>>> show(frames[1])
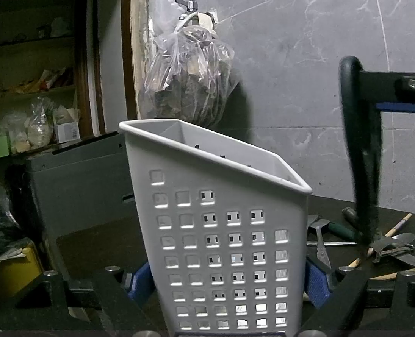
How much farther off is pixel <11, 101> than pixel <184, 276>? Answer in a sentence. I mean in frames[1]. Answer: Pixel <11, 101> sits 1438 millimeters further back.
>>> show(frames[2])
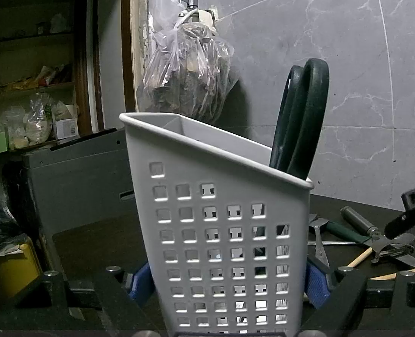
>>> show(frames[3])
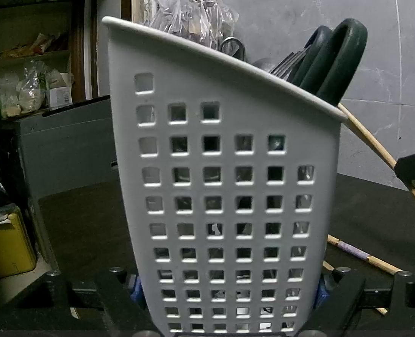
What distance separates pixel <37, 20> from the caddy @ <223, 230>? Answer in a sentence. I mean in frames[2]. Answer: I'd say 2190 millimeters.
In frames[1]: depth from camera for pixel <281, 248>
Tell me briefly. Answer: 100 millimeters or so.
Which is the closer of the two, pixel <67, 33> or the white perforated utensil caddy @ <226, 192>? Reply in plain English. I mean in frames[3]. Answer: The white perforated utensil caddy @ <226, 192>, by the look of it.
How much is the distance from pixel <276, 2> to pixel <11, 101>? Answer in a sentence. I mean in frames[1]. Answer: The distance is about 1786 millimeters.
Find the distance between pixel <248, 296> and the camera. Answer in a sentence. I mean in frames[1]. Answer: I'd say 106 millimeters.
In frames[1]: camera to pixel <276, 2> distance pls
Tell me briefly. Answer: Roughly 541 millimeters from the viewpoint.
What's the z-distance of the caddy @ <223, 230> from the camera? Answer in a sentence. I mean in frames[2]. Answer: It's roughly 101 millimeters from the lens.
